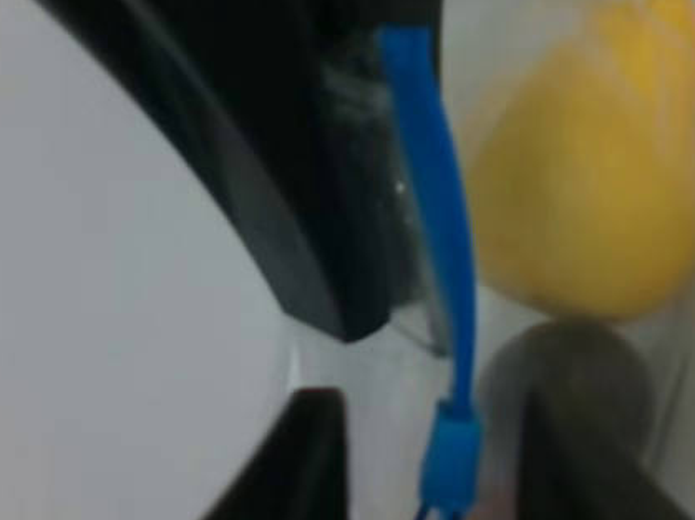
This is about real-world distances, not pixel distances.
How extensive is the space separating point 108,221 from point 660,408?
0.25 meters

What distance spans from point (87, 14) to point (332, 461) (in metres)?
0.06

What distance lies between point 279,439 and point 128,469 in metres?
0.36

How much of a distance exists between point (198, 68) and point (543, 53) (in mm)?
126

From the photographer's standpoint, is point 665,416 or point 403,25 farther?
point 665,416

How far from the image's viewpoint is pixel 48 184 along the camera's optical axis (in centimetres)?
42.4

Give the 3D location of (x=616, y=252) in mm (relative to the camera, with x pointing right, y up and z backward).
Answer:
(58, 2, -214)

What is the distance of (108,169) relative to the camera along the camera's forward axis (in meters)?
0.43

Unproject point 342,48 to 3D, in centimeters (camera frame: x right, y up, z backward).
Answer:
(-0.1, 2.4, -11.2)

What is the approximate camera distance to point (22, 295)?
1.395ft

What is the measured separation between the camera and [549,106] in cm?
20.9

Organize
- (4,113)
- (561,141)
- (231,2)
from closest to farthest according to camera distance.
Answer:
(231,2) → (561,141) → (4,113)

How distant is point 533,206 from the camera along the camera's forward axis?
0.22 meters

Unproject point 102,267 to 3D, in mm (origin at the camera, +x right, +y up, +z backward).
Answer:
(-103, -3, -434)

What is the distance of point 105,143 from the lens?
0.43 m

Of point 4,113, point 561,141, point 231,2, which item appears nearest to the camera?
point 231,2

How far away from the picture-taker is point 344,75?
113 mm

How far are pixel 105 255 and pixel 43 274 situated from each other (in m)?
0.03

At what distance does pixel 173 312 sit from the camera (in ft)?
1.47

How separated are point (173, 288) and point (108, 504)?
96 mm

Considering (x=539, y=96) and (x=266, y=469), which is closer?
(x=266, y=469)

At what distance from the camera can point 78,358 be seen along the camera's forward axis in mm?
435

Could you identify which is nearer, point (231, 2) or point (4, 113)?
point (231, 2)
